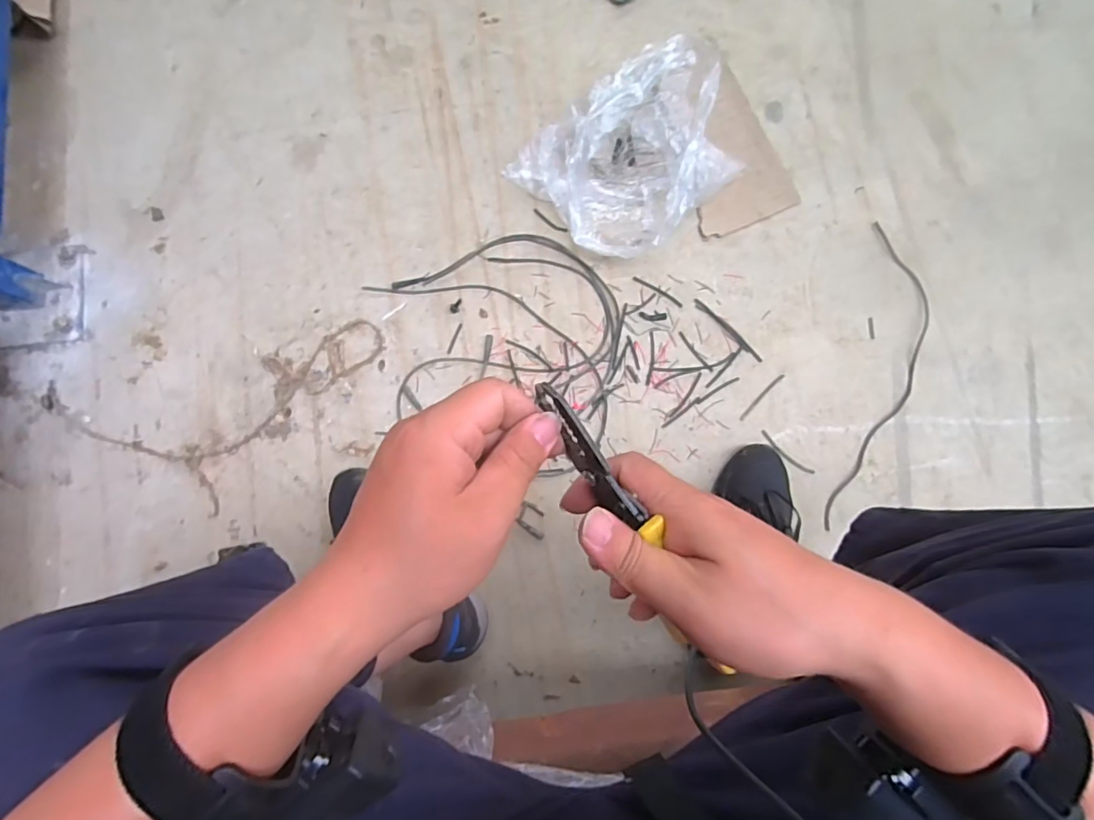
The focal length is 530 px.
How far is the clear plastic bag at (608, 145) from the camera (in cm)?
74.2
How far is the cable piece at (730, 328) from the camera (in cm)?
77.7
